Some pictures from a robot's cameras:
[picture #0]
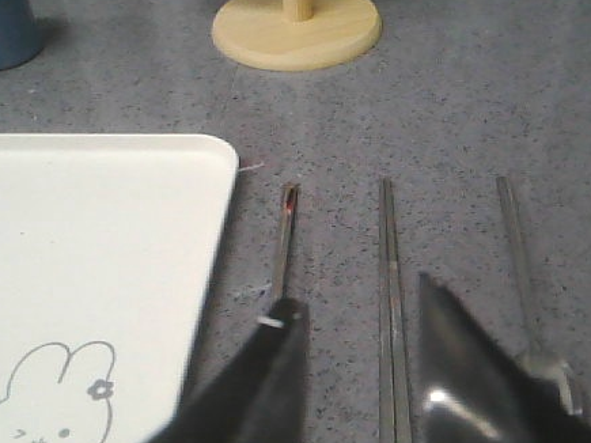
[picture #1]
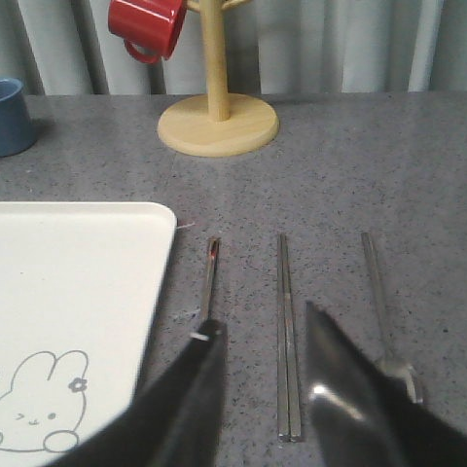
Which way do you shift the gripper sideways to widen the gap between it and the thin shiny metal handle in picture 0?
Left
